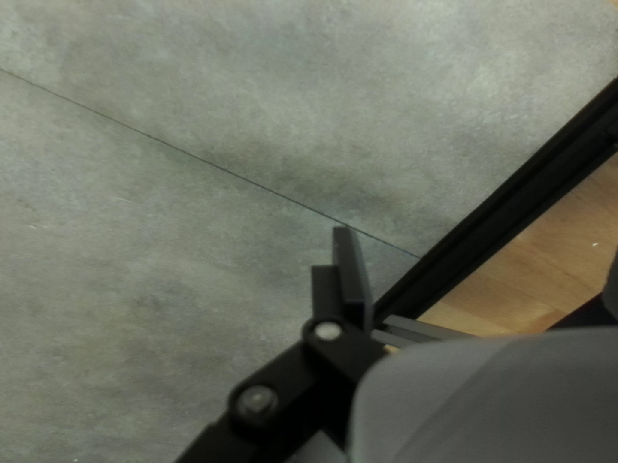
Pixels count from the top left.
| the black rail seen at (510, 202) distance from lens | 10.4 in |
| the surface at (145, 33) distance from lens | 7.6 in |
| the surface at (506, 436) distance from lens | 2.6 in |
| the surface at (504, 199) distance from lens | 10.4 in |
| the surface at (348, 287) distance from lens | 4.5 in |
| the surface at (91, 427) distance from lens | 16.0 in |
